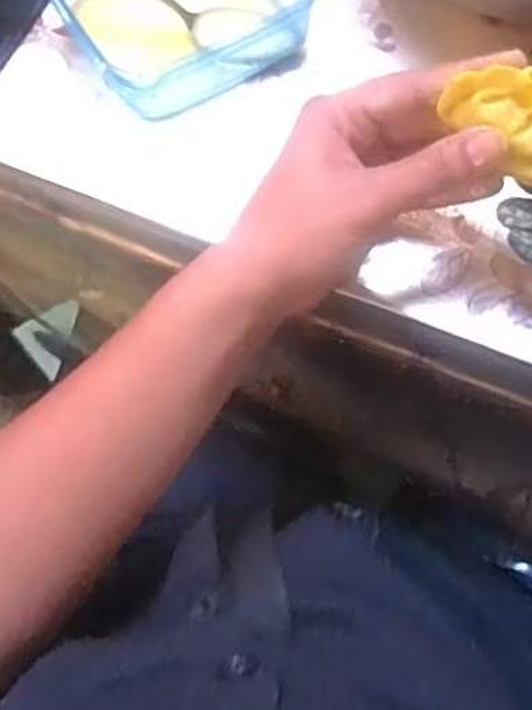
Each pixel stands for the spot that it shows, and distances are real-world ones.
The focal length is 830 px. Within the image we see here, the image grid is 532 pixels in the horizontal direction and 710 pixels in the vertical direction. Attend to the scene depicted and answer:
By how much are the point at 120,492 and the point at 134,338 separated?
0.218 ft

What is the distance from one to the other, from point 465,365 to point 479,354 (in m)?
0.013

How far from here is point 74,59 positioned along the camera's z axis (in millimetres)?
470

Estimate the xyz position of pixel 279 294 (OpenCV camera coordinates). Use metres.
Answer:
(0.005, -0.028, 0.358)

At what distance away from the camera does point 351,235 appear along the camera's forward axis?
1.137 feet

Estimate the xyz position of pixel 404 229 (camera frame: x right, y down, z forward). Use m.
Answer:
(0.069, -0.064, 0.410)

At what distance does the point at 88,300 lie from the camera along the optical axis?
1.783 feet

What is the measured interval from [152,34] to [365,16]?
0.443ft

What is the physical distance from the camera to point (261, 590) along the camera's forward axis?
0.388 metres

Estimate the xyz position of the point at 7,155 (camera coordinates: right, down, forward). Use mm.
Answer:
(-147, -114, 455)

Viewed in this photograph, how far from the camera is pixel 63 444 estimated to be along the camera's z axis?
0.369 meters

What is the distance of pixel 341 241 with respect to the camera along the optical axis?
34.7 cm

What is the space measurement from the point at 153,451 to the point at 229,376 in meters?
0.046

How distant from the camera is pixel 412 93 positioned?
346 mm

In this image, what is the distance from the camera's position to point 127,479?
0.380 m

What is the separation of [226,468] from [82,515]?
0.511 feet

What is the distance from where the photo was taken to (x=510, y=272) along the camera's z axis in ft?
1.313
